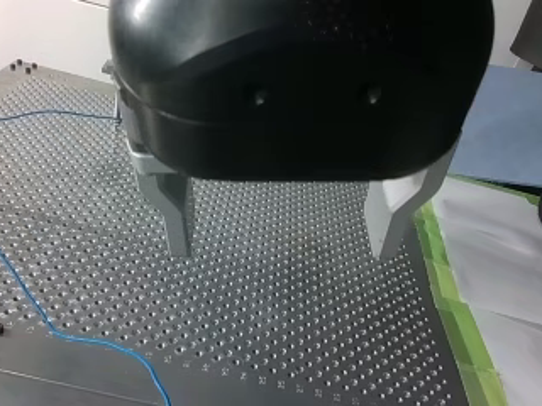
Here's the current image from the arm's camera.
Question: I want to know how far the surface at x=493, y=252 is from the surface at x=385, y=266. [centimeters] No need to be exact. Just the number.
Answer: 25

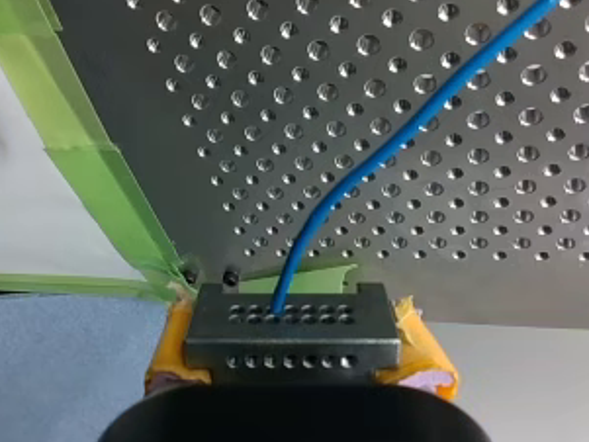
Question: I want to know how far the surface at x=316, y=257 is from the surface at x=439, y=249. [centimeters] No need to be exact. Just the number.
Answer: 7

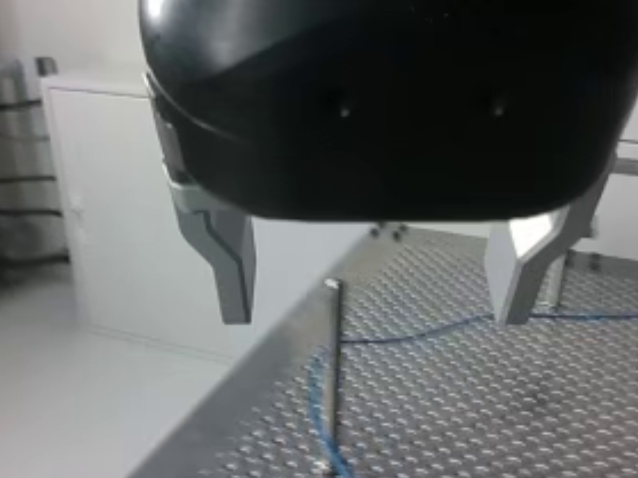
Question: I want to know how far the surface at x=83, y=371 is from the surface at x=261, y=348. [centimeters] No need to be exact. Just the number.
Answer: 129

